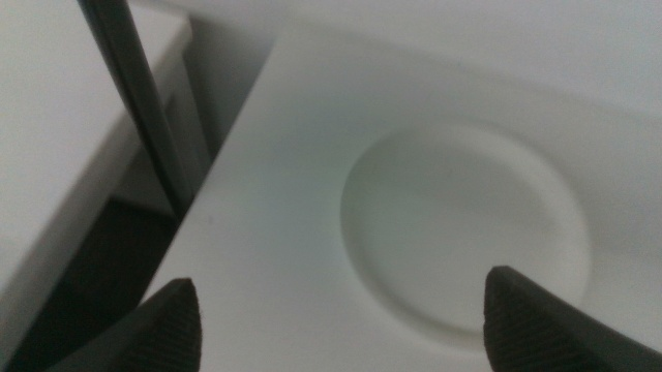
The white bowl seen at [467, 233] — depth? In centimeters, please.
It's roughly 35.6 centimeters from the lens.
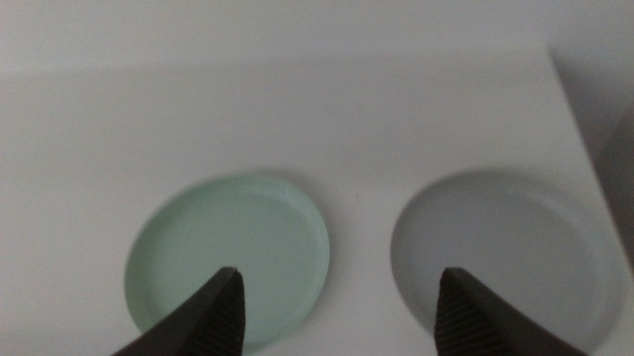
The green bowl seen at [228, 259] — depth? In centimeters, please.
It's roughly 42.1 centimeters from the lens.
